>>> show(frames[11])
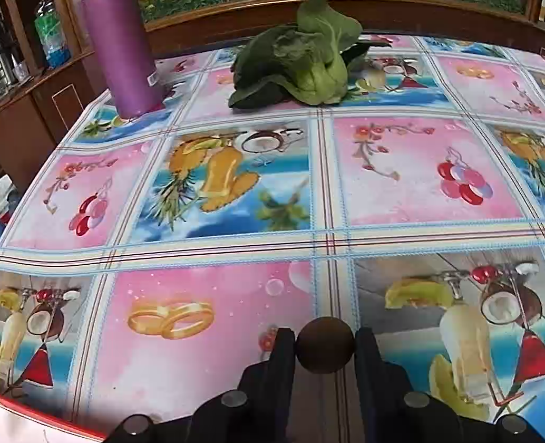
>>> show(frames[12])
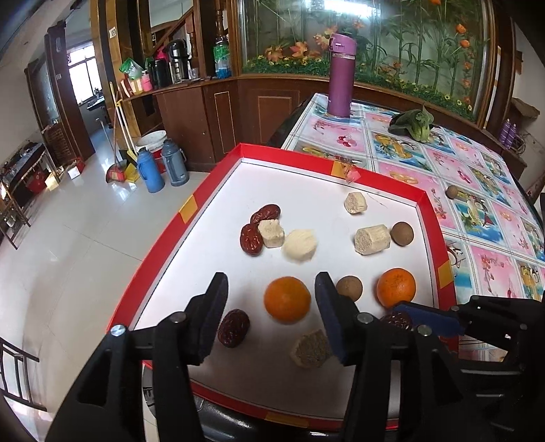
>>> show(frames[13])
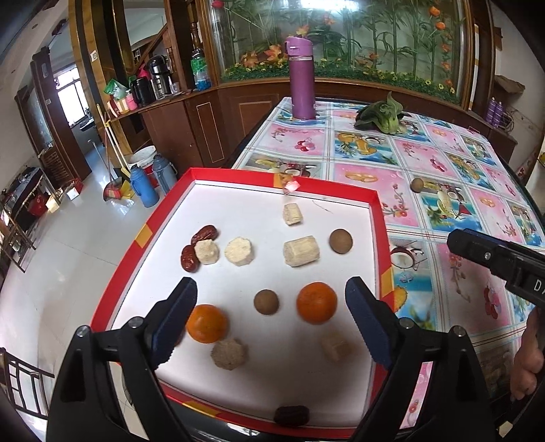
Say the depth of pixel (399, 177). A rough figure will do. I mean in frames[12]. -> About 0.29 meters
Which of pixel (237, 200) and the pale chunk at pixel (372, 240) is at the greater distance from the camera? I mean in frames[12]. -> Pixel (237, 200)
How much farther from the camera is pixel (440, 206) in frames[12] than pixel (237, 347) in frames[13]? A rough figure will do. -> 0.11 meters
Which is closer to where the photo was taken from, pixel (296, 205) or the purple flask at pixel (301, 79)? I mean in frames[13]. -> Pixel (296, 205)
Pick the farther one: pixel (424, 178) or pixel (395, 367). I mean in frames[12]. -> Pixel (424, 178)
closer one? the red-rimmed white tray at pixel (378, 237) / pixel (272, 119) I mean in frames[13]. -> The red-rimmed white tray at pixel (378, 237)
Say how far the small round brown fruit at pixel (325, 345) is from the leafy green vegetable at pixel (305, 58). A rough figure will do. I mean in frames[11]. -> About 0.22 meters
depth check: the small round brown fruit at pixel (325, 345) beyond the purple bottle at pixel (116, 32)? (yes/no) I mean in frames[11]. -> No
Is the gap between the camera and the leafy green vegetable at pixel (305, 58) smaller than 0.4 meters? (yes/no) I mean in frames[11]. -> Yes
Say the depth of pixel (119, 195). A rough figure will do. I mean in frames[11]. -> About 0.25 meters
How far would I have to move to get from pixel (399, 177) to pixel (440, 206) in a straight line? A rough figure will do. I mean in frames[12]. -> About 0.08 meters
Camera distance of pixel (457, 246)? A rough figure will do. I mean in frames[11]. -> About 0.16 meters
